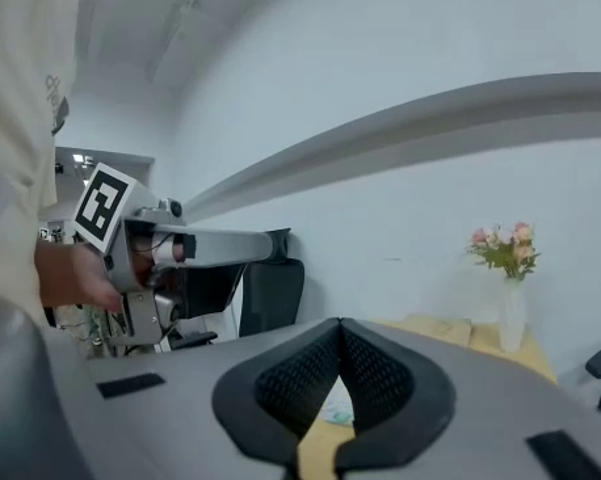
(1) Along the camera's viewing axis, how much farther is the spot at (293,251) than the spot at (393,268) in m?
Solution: 0.36
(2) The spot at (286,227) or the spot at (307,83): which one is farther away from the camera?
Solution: spot at (286,227)
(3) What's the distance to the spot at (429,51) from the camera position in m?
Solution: 0.38
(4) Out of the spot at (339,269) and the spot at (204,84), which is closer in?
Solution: spot at (339,269)
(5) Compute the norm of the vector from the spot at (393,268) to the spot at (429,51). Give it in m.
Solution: 0.78
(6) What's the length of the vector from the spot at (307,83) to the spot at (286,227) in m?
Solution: 0.71
